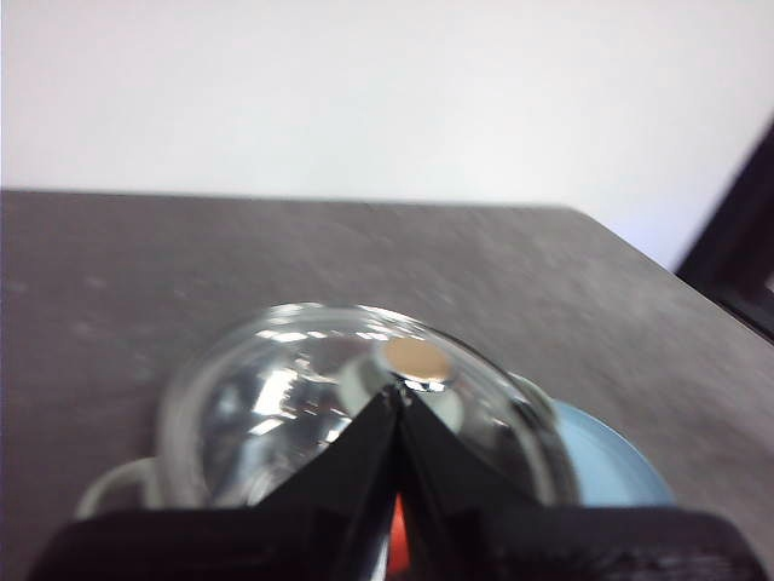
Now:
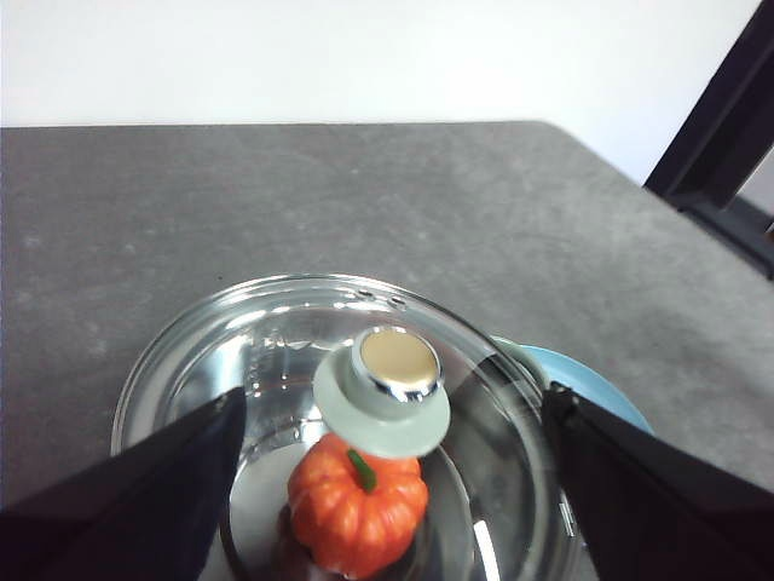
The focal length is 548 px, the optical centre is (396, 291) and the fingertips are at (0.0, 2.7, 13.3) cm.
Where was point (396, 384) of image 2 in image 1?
[413, 378]
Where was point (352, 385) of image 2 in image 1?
[374, 382]
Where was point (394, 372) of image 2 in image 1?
[413, 369]
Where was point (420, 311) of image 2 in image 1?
[438, 339]
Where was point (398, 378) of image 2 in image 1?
[416, 375]
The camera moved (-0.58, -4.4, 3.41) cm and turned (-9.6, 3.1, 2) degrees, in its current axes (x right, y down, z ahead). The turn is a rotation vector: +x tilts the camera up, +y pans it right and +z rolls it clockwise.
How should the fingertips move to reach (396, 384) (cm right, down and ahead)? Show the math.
In image 1: (413, 378)
Lens distortion: small
With the camera's turn undone = (413, 378) rotated by (9.6, -3.1, -2) degrees = (385, 285)
Shift in y = 285 − 384 = -99 px
Pixels from centre = 285 − 291 = -6 px
Depth = (focal length × move down − pixels from centre × move ahead) / shift = (548 × (-4.4) − (-6) × 3.41) / (-99) = (-2411.2 − (-20.46)) / (-99) = -2390.74 / (-99) = 24.1 cm
Right of the camera = (x − centre x) × depth / focal length = (396 − 396) × 24.1 / 548 = 0.0 cm
Down from the camera = (y − centre y) × depth / focal length = (384 − 291) × 24.1 / 548 = 4.1 cm
From the fingertips = (right, down, depth) − fingertips = (0.0, 4.1, 24.1) − (0.0, 2.7, 13.3) = (0.0, 1.4, 10.8) cm
Is that point where the fingertips would close? no
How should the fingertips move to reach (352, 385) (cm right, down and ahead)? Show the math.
In image 1: (374, 382)
Lens distortion: small
With the camera's turn undone = (374, 382) rotated by (9.6, -3.1, -2) degrees = (346, 291)
Shift in y = 291 − 385 = -94 px
Pixels from centre = 291 − 291 = 0 px
Depth = (focal length × move down − pixels from centre × move ahead) / shift = (548 × (-4.4) − 0 × 3.41) / (-94) = (-2411.2 − 0) / (-94) = -2411.2 / (-94) = 25.7 cm
Right of the camera = (x − centre x) × depth / focal length = (352 − 396) × 25.7 / 548 = -2.1 cm
Down from the camera = (y − centre y) × depth / focal length = (385 − 291) × 25.7 / 548 = 4.4 cm
From the fingertips = (right, down, depth) − fingertips = (-2.1, 4.4, 25.7) − (0.0, 2.7, 13.3) = (-2.1, 1.7, 12.4) cm
Is that point where the fingertips would close? no
